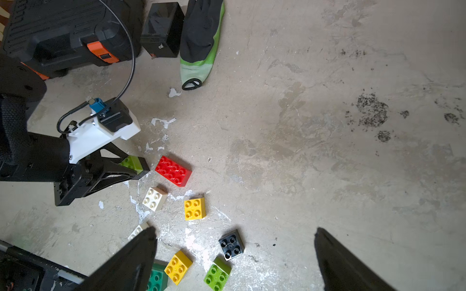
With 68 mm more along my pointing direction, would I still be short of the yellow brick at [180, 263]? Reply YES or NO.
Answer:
YES
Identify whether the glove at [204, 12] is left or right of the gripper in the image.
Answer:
left
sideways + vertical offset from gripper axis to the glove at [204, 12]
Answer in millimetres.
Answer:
65 mm to the left; 172 mm up
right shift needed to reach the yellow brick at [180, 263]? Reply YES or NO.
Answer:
NO
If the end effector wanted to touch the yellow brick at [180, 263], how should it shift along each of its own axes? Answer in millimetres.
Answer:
88 mm to the left; 203 mm down; 101 mm forward
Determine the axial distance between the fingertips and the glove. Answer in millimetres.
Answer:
395 mm
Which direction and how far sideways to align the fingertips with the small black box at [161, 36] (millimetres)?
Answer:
153 mm to the left
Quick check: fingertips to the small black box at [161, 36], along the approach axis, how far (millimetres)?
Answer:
341 mm
